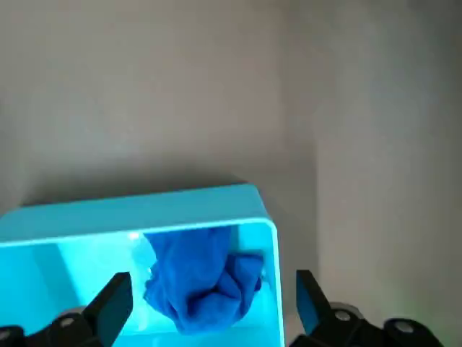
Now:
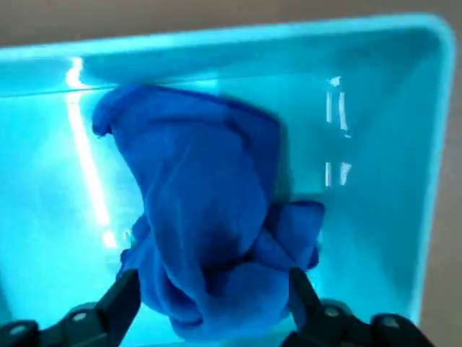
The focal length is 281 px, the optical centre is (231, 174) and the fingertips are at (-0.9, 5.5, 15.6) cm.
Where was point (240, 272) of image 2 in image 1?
[208, 299]
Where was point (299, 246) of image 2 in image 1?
[247, 279]
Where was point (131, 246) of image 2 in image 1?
[151, 279]
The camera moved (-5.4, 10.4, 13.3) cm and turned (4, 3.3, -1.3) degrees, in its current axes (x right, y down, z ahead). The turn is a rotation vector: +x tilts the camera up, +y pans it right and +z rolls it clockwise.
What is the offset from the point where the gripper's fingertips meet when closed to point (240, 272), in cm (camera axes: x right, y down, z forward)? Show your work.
In image 1: (208, 299)
Lens distortion: small
With the camera's turn undone = (208, 299) rotated by (-4, -3.3, 1.3) degrees = (187, 323)
Shift in x = 187 − 240 = -53 px
Pixels from centre = 187 − 231 = -44 px
Depth = (focal length × move right − pixels from centre × move ahead) / shift = (281 × (-5.4) − (-44) × 13.3) / (-53) = (-1517.4 − (-585.2)) / (-53) = -932.2 / (-53) = 17.6 cm
Right of the camera = (x − centre x) × depth / focal length = (240 − 231) × 17.6 / 281 = 0.6 cm
Down from the camera = (y − centre y) × depth / focal length = (272 − 174) × 17.6 / 281 = 6.1 cm
From the fingertips = (right, down, depth) − fingertips = (0.6, 6.1, 17.6) − (-0.9, 5.5, 15.6) = (1.5, 0.6, 2.0) cm
Between the fingers? no
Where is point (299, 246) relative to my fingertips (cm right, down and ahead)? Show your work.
In image 1: (247, 279)
Lens distortion: small
With the camera's turn undone = (247, 279) rotated by (-4, -3.3, 1.3) degrees = (228, 302)
Shift in x = 228 − 299 = -71 px
Pixels from centre = 228 − 231 = -3 px
Depth = (focal length × move right − pixels from centre × move ahead) / shift = (281 × (-5.4) − (-3) × 13.3) / (-71) = (-1517.4 − (-39.9)) / (-71) = -1477.5 / (-71) = 20.8 cm
Right of the camera = (x − centre x) × depth / focal length = (299 − 231) × 20.8 / 281 = 5.0 cm
Down from the camera = (y − centre y) × depth / focal length = (246 − 174) × 20.8 / 281 = 5.3 cm
From the fingertips = (right, down, depth) − fingertips = (5.0, 5.3, 20.8) − (-0.9, 5.5, 15.6) = (5.9, -0.2, 5.2) cm
Between the fingers? no
